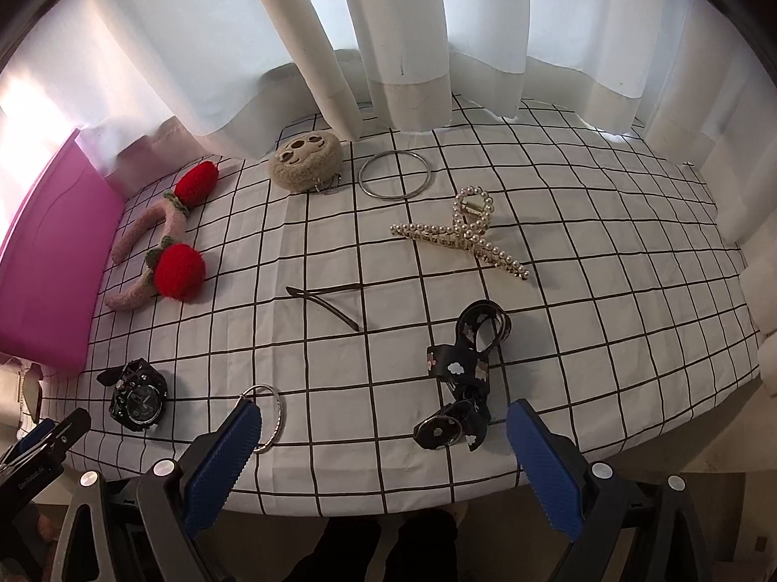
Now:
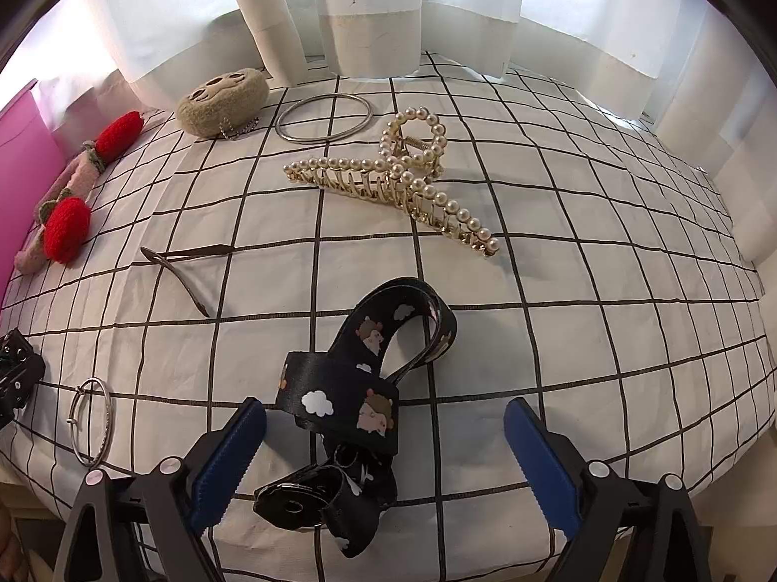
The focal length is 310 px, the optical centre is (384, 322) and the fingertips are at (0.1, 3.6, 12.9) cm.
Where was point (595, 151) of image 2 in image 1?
[591, 179]
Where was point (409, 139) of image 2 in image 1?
[469, 204]
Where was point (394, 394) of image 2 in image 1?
[487, 360]
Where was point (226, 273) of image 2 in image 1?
[362, 301]
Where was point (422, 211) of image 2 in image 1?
[482, 254]
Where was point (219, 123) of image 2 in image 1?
[314, 182]
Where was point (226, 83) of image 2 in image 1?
[310, 147]
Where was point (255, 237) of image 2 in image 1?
[377, 276]
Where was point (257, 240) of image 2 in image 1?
[379, 278]
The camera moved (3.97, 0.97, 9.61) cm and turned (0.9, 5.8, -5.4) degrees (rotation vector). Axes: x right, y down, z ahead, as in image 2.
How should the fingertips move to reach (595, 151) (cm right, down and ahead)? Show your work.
Match in image 1: (591, 179)
Lens distortion: too large to triangulate
Depth ~ 18.0 cm
Right of the camera ~ 17.3 cm
Down from the camera ~ -14.1 cm
From the fingertips = (right, down, depth) - fingertips = (17.3, -14.1, 18.0) - (0.1, 3.6, 12.9) = (17.2, -17.7, 5.1) cm
Between the fingers? no
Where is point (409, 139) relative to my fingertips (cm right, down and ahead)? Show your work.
Match in image 1: (469, 204)
Lens distortion: too large to triangulate
Depth ~ 14.2 cm
Right of the camera ~ 1.3 cm
Down from the camera ~ -9.7 cm
From the fingertips = (right, down, depth) - fingertips = (1.3, -9.7, 14.2) - (0.1, 3.6, 12.9) = (1.2, -13.3, 1.3) cm
Between the fingers? no
